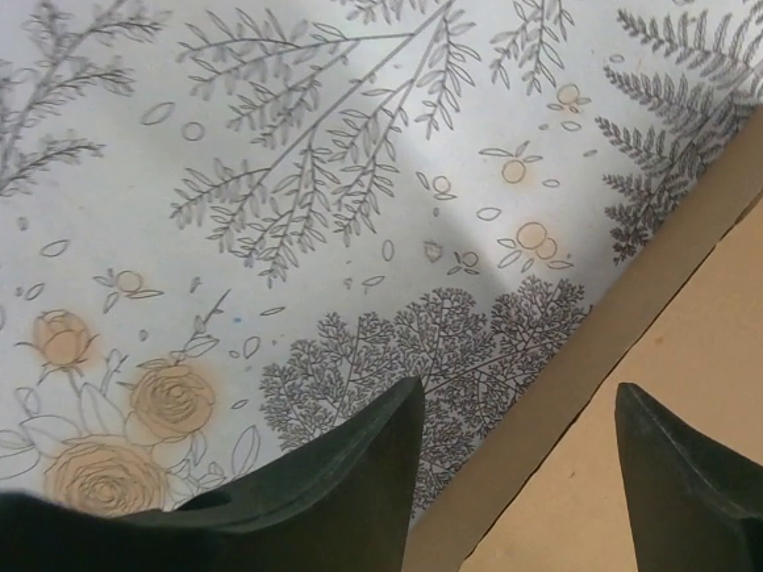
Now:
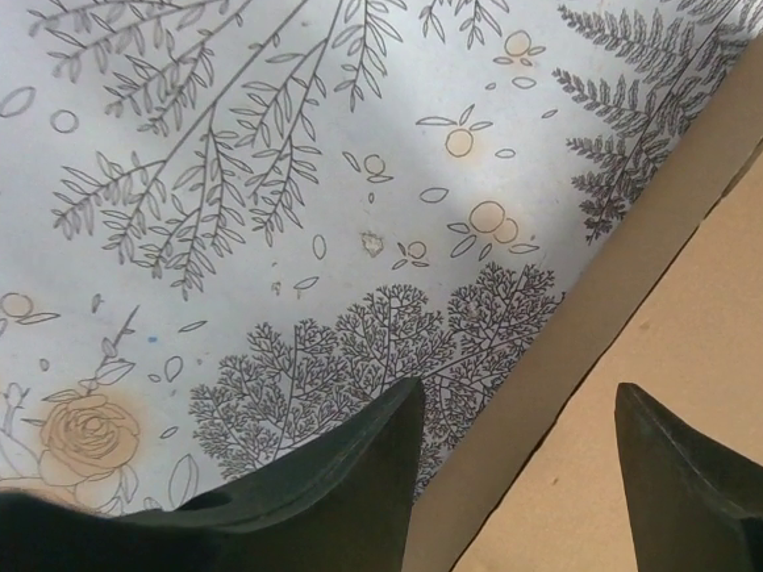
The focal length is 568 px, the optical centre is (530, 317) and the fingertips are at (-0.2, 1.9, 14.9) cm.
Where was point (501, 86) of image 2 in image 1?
[552, 127]
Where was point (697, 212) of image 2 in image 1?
[708, 244]
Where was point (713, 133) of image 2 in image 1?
[725, 179]
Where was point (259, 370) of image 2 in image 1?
[324, 354]
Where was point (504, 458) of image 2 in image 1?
[527, 450]
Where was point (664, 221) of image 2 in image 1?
[680, 250]
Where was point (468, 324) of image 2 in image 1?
[508, 327]
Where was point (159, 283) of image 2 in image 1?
[250, 271]
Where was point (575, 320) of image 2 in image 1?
[599, 330]
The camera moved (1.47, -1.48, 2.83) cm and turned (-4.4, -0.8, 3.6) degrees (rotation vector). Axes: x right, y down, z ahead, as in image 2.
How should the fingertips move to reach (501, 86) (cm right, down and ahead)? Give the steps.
Match in image 1: (552, 127)
Lens distortion: small
Without the rotation = (552, 127) rotated by (4.4, 0.8, -3.6) degrees = (547, 76)
Disparity in x = 547 - 501 = 46 px
Pixels from centre = 547 - 530 = 17 px
Depth = (focal length · move right - pixels from centre · move ahead) / disparity = (568 · 1.47 - 17 · 2.83) / 46 = (834.96 - 48.11) / 46 = 786.85 / 46 = 17.1 cm
Right of the camera = (x - centre x) · depth / focal length = (501 - 530) · 17.1 / 568 = -0.9 cm
Down from the camera = (y - centre y) · depth / focal length = (86 - 317) · 17.1 / 568 = -7.0 cm
Offset = (right, down, depth) - fingertips = (-0.9, -7.0, 17.1) - (-0.2, 1.9, 14.9) = (-0.7, -8.9, 2.2) cm
If I closed now, would that point be between the fingertips? no
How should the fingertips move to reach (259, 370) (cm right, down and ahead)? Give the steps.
Match in image 1: (324, 354)
Lens distortion: small
Without the rotation = (324, 354) rotated by (4.4, 0.8, -3.6) degrees = (335, 323)
Disparity in x = 335 - 259 = 76 px
Pixels from centre = 335 - 530 = -195 px
Depth = (focal length · move right - pixels from centre · move ahead) / disparity = (568 · 1.47 - (-195) · 2.83) / 76 = (834.96 - (-551.85)) / 76 = 1386.81 / 76 = 18.2 cm
Right of the camera = (x - centre x) · depth / focal length = (259 - 530) · 18.2 / 568 = -8.7 cm
Down from the camera = (y - centre y) · depth / focal length = (370 - 317) · 18.2 / 568 = 1.7 cm
Offset = (right, down, depth) - fingertips = (-8.7, 1.7, 18.2) - (-0.2, 1.9, 14.9) = (-8.5, -0.2, 3.3) cm
If I closed now, would that point be between the fingertips? no
